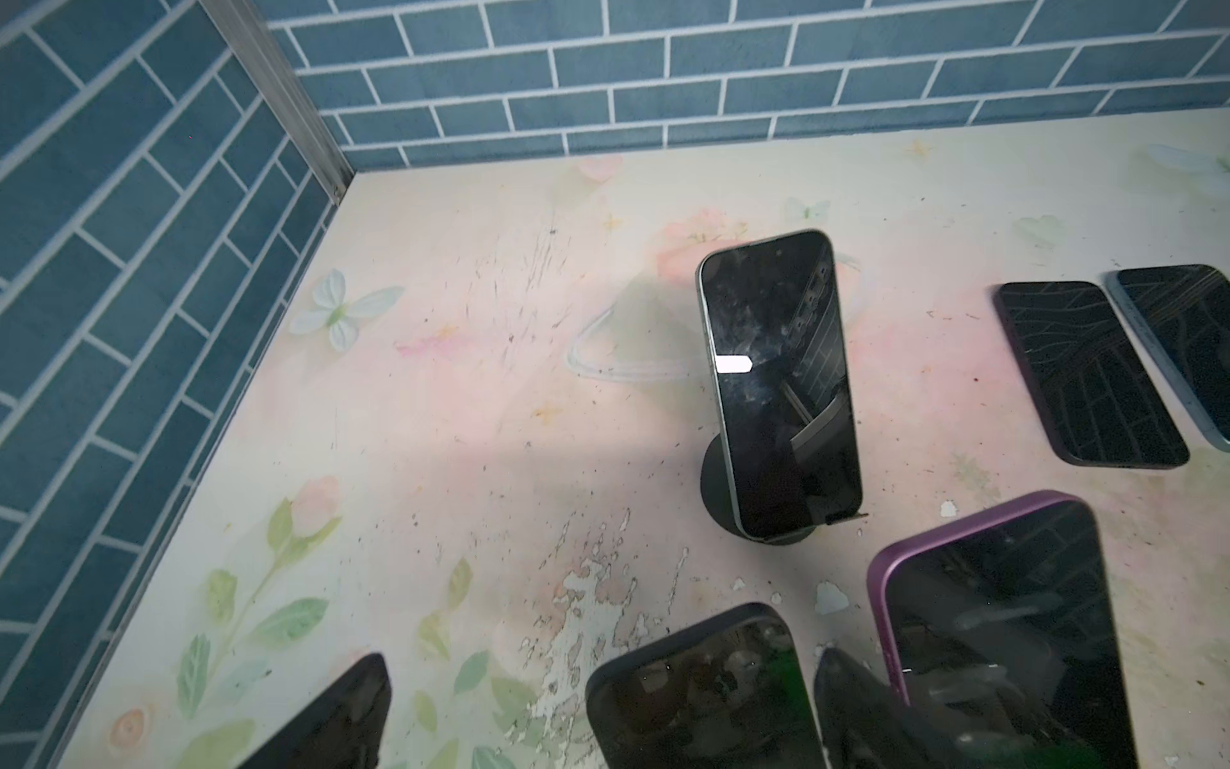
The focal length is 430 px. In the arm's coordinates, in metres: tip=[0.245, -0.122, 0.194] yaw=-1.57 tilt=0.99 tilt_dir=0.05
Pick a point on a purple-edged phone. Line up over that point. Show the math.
Purple-edged phone: pixel (988, 591)
Going straight down, the gripper lands at: (607, 676)
Offset right in the image ≈ 0.121 m
Offset up in the image ≈ 0.020 m
Image right, in the arm's axes = (cos(yaw), sin(yaw)) = (cos(-1.57), sin(-1.57)) = (0.001, -1.000)
Image up, in the arm's axes = (-sin(yaw), cos(yaw)) = (1.000, 0.001)
Move = offset right * image right + offset up * image up = 0.121 * (0.001, -1.000) + 0.020 * (1.000, 0.001) = (0.020, -0.121) m
Target = tip + move = (0.245, -0.122) + (0.020, -0.121) = (0.265, -0.243) m
Length of the move = sqrt(0.020^2 + (-0.121)^2) = 0.123 m
Already lined up (within 0.02 m)? 0.123 >= 0.02, so no
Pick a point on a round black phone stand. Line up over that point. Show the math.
Round black phone stand: pixel (715, 487)
Going straight down, the gripper lands at: (607, 676)
Offset right in the image ≈ 0.073 m
Offset up in the image ≈ 0.111 m
Image right, in the arm's axes = (cos(yaw), sin(yaw)) = (cos(-1.57), sin(-1.57)) = (0.001, -1.000)
Image up, in the arm's axes = (-sin(yaw), cos(yaw)) = (1.000, 0.001)
Move = offset right * image right + offset up * image up = 0.073 * (0.001, -1.000) + 0.111 * (1.000, 0.001) = (0.111, -0.073) m
Target = tip + move = (0.245, -0.122) + (0.111, -0.073) = (0.356, -0.195) m
Length of the move = sqrt(0.111^2 + (-0.073)^2) = 0.133 m
Already lined up (within 0.02 m)? 0.133 >= 0.02, so no
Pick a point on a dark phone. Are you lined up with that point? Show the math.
Dark phone: pixel (770, 308)
Going straight down, the gripper lands at: (607, 676)
Offset right in the image ≈ 0.088 m
Offset up in the image ≈ 0.155 m
Image right, in the arm's axes = (cos(yaw), sin(yaw)) = (cos(-1.57), sin(-1.57)) = (0.001, -1.000)
Image up, in the arm's axes = (-sin(yaw), cos(yaw)) = (1.000, 0.001)
Move = offset right * image right + offset up * image up = 0.088 * (0.001, -1.000) + 0.155 * (1.000, 0.001) = (0.155, -0.088) m
Target = tip + move = (0.245, -0.122) + (0.155, -0.088) = (0.400, -0.210) m
Length of the move = sqrt(0.155^2 + (-0.088)^2) = 0.178 m
Lined up (within 0.02 m)? 0.178 >= 0.02, so no
